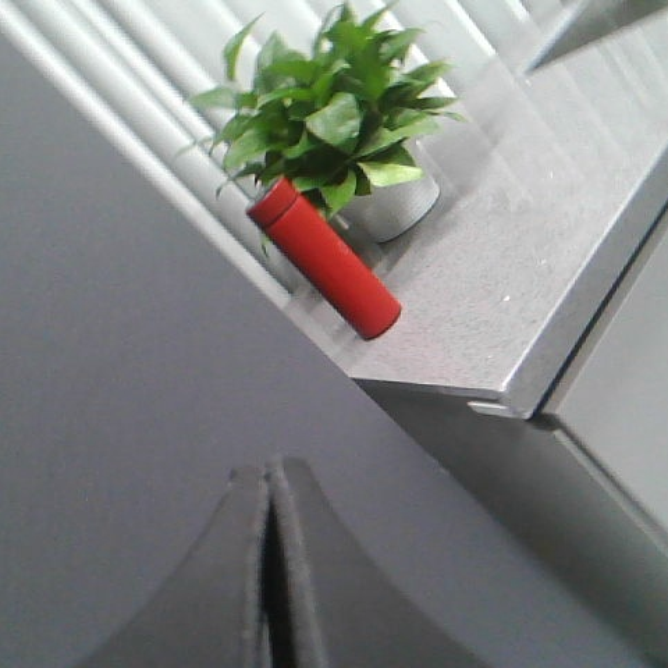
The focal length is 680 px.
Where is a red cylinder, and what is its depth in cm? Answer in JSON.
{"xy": [288, 219], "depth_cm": 83.9}
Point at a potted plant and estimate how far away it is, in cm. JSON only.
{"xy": [329, 117], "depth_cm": 96.2}
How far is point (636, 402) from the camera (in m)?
0.694
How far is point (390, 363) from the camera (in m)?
0.822
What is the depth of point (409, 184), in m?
1.065
